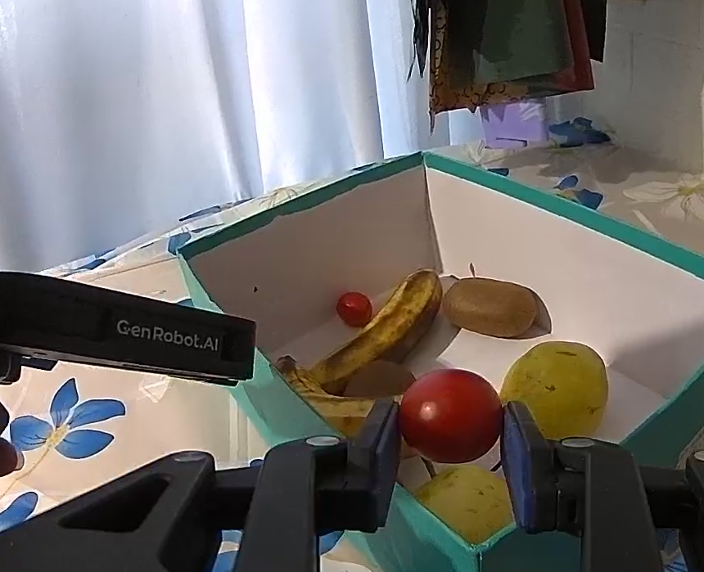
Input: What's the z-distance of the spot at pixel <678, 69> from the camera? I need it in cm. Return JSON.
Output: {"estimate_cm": 54.7}
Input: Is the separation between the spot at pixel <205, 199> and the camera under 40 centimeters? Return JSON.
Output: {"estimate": false}
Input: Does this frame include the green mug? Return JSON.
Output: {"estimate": false}
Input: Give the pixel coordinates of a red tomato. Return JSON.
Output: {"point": [451, 416]}
